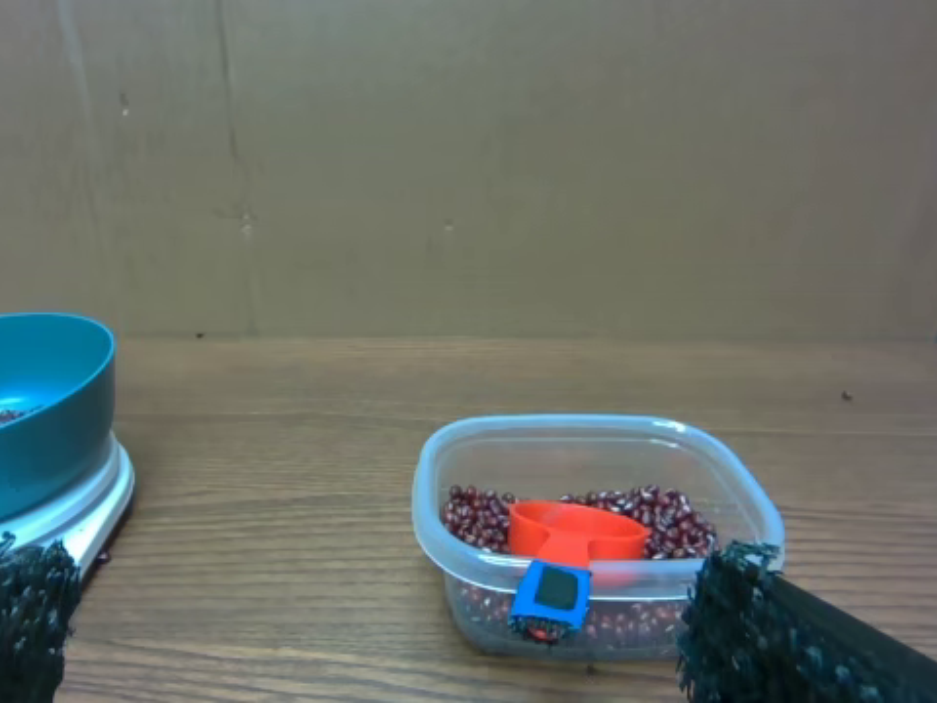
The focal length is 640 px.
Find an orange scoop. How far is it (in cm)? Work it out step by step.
Pixel: (578, 545)
Opposite edges: (511, 525), (642, 547)
Apparent size = √((642 − 511)² + (547 − 525)²) = 133 px
Physical size ≈ 5.8 cm
Distance from the camera = focal length × physical size ÷ apparent size = 640 × 5.8 ÷ 133 = 27.9 cm
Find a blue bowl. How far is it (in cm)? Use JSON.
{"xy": [18, 362], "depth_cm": 42.9}
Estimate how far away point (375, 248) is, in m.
0.601
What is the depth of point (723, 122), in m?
0.530
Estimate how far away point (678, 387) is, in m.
0.528
